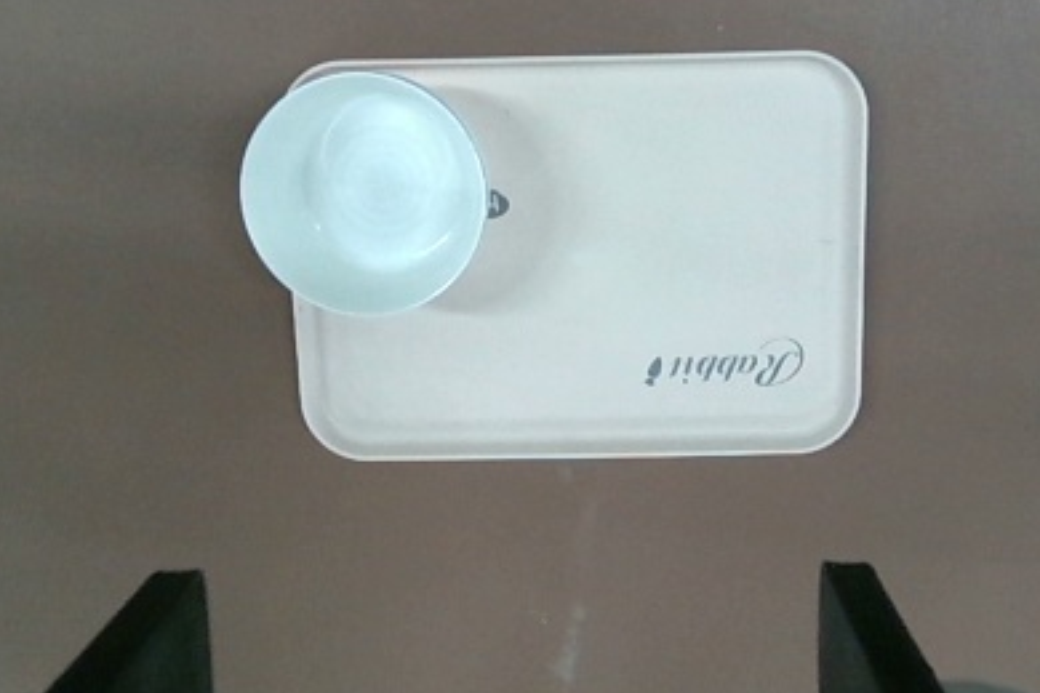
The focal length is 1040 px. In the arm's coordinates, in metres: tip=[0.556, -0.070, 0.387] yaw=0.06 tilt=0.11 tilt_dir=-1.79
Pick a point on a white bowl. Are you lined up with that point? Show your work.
White bowl: pixel (366, 177)
Spot straight below the gripper: (588, 166)
Error right in the image ≈ -0.114 m
Error up in the image ≈ -0.001 m
Image right, in the arm's axes = (cos(yaw), sin(yaw)) = (cos(0.06), sin(0.06)) = (0.998, 0.060)
Image up, in the arm's axes = (-sin(yaw), cos(yaw)) = (-0.060, 0.998)
Move = error right × image right + error up × image up = -0.114 × (0.998, 0.060) + (-0.001) × (-0.060, 0.998) = (-0.114, -0.008) m
Target = tip + move = (0.556, -0.070) + (-0.114, -0.008) = (0.442, -0.078) m
Distance to move = √((-0.114)² + (-0.008)²) = 0.114 m
Lined up (within 0.02 m)? 0.114 ≥ 0.02, so no
